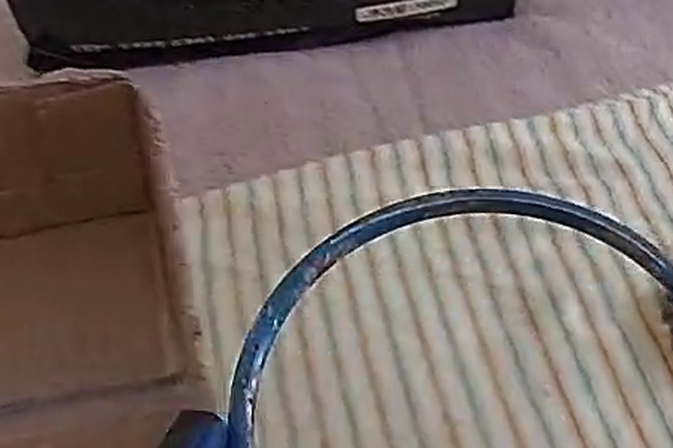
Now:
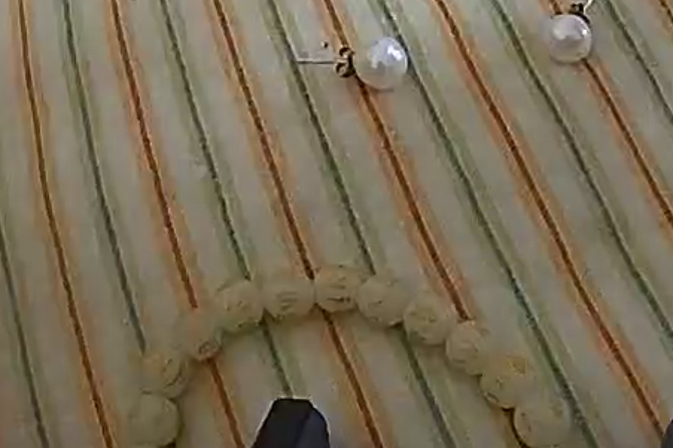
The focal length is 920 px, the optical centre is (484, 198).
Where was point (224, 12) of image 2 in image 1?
[522, 443]
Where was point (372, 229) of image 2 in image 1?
out of view
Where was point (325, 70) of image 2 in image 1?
out of view
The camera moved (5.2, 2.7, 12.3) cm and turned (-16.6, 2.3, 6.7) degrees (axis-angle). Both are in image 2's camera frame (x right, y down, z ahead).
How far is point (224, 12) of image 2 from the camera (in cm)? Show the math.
Same point in image 1: (522, 443)
Lens distortion: too large to triangulate
Depth by eye: about 16.2 cm
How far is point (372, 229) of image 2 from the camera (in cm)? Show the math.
Same point in image 1: out of view, so can't triangulate
Depth by eye: about 14.3 cm
